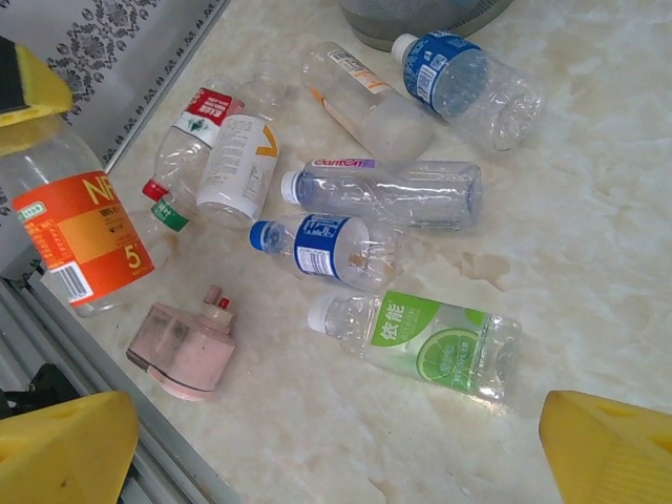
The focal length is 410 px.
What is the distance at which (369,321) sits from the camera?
1.013 ft

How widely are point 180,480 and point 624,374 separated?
0.386m

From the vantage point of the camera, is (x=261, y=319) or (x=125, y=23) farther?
(x=125, y=23)

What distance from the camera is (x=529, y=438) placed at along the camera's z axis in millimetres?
289

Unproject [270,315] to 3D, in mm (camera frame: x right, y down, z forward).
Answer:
(-65, 58, 405)

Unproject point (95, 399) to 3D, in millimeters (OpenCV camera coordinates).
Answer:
(-50, 29, 84)

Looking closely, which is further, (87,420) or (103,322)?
(103,322)

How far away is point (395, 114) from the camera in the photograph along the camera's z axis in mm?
365

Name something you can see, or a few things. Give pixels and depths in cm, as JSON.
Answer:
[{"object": "blue-labelled bottle", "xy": [324, 251], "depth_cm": 33.6}, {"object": "green-labelled bottle", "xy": [425, 341], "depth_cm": 28.3}, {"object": "orange-labelled bottle", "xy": [80, 236], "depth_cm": 25.4}]

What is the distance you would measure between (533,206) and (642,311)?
4.30 inches

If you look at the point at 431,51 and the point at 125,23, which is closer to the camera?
the point at 431,51

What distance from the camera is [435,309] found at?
0.958 feet

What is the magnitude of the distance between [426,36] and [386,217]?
0.169 meters

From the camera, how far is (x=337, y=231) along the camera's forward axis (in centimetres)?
33.7

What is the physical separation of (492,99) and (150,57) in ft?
1.875

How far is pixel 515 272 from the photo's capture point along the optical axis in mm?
330

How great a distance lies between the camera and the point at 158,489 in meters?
0.392

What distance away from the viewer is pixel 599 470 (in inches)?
2.97
